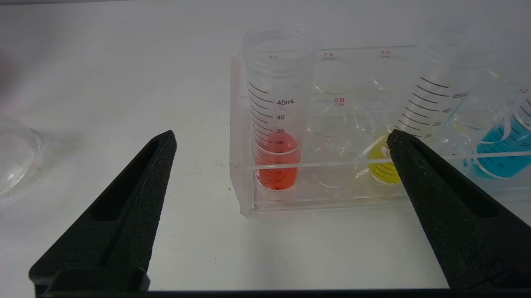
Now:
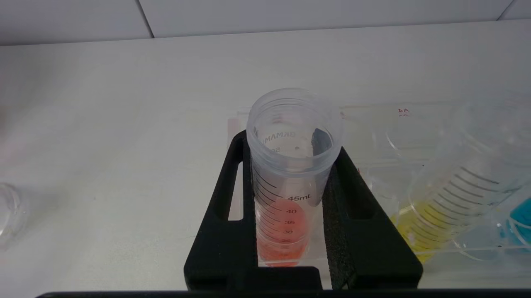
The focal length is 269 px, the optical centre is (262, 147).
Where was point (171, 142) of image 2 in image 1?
[174, 90]
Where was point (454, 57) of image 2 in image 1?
[442, 10]
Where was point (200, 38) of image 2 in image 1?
out of view
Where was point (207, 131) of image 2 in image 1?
[208, 80]
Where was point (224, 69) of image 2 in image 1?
[222, 24]
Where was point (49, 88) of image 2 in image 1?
[56, 44]
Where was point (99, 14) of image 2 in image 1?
out of view
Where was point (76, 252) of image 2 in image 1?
[95, 184]
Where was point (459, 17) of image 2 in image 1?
out of view
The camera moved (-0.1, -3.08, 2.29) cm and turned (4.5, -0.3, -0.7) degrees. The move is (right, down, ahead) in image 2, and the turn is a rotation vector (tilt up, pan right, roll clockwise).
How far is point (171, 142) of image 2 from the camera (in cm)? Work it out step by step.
Same point in image 1: (174, 90)
Lens distortion: small
Corrected for the turn = (174, 90) rotated by (-4.5, 0.3, 0.7) degrees = (177, 111)
Disparity in y = 111 − 142 = -31 px
Pixels from centre = 111 − 147 = -36 px
Depth = (focal length × move down − pixels from centre × move ahead) / disparity = (269 × (-3.08) − (-36) × 2.29) / (-31) = (-828.52 − (-82.44)) / (-31) = -746.08 / (-31) = 24.1 cm
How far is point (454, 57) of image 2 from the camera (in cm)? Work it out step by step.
Same point in image 1: (442, 10)
Lens distortion: small
Corrected for the turn = (442, 10) rotated by (-4.5, 0.3, 0.7) degrees = (439, 37)
Disparity in y = 37 − 57 = -20 px
Pixels from centre = 37 − 147 = -110 px
Depth = (focal length × move down − pixels from centre × move ahead) / disparity = (269 × (-3.08) − (-110) × 2.29) / (-20) = (-828.52 − (-251.9)) / (-20) = -576.62 / (-20) = 28.8 cm
